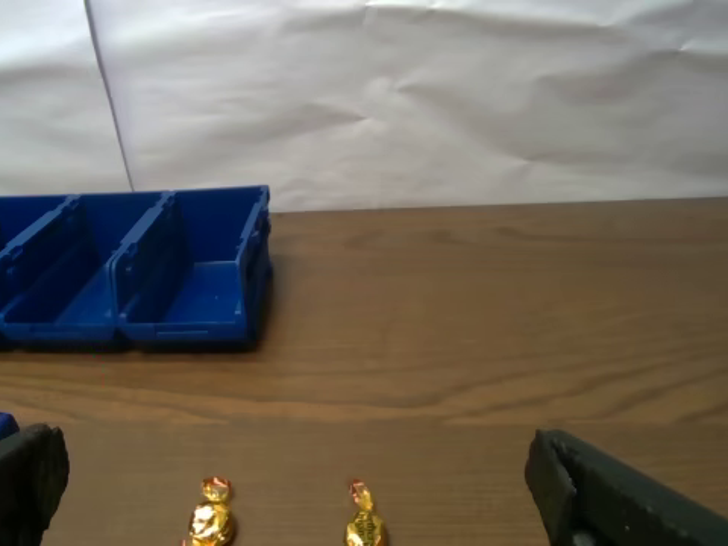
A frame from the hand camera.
### What's the distance between the gripper's fingertips and the gold-wrapped candy at <211, 522>? (in millimetres) Number only.
180

### What direction, left or right, puts the gripper in line with the blue box at <155, 278>?
left

### How far forward, along the gripper's axis, is the blue box at <155, 278> from the tips of the jaws? (in millimetres) Number only.
285

